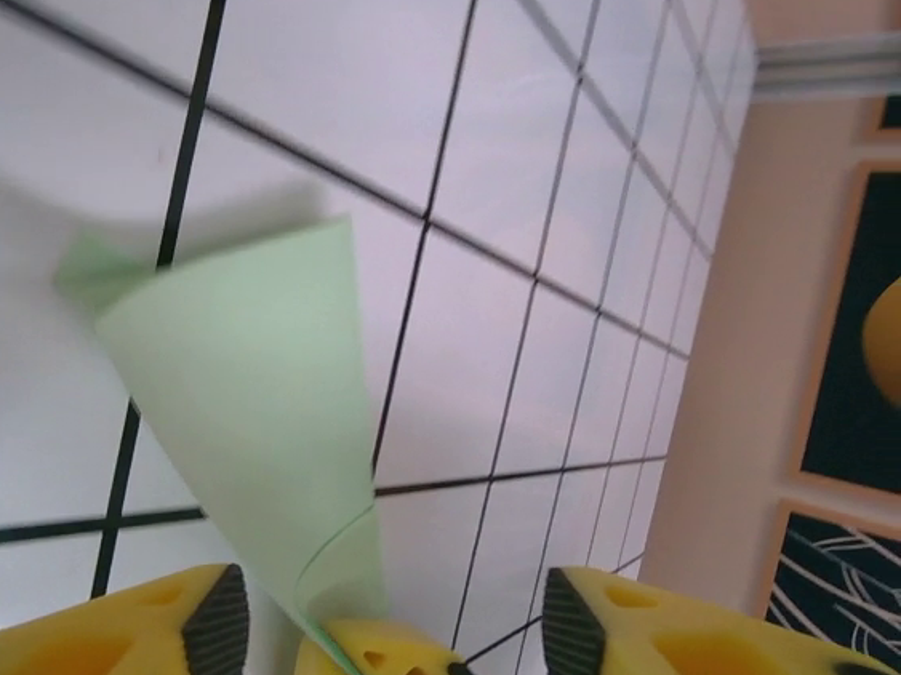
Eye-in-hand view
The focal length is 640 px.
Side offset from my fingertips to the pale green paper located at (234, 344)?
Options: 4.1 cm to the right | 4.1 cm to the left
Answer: 4.1 cm to the left
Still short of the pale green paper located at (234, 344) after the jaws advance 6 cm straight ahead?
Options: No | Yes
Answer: Yes
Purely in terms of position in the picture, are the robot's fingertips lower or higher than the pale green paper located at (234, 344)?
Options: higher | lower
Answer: lower
